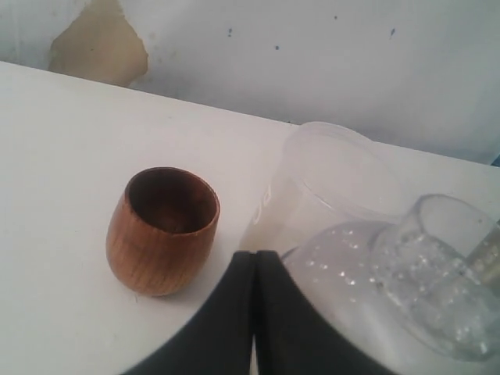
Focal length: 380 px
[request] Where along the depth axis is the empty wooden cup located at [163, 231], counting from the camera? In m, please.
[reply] 0.24 meters
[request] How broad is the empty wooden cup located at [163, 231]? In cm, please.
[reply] 7 centimeters
